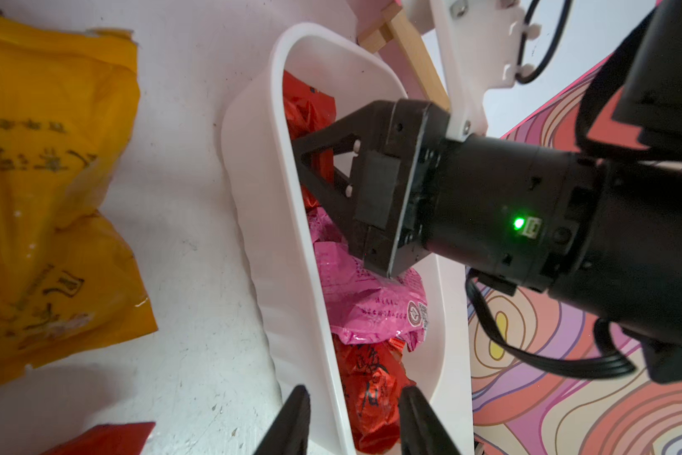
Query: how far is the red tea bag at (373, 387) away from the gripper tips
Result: 6.7 cm from the fingertips.
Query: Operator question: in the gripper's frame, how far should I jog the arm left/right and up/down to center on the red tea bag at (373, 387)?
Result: It's 1.1 cm right and 5.0 cm down in the gripper's frame.
